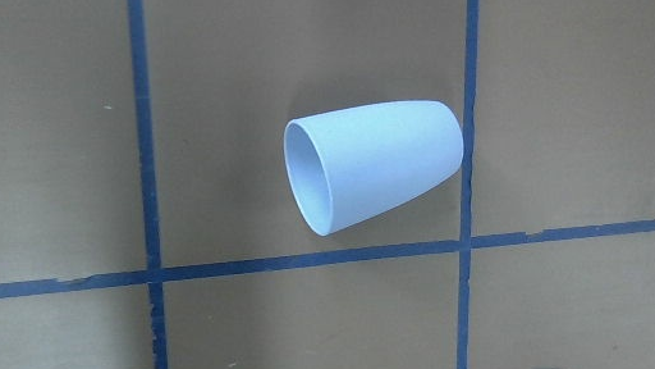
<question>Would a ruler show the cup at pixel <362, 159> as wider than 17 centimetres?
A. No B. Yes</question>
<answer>A.</answer>
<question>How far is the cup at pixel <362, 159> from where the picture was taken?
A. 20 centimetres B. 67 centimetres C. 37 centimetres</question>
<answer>C.</answer>
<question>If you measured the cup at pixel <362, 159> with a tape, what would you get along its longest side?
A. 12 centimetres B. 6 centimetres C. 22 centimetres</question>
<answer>A.</answer>
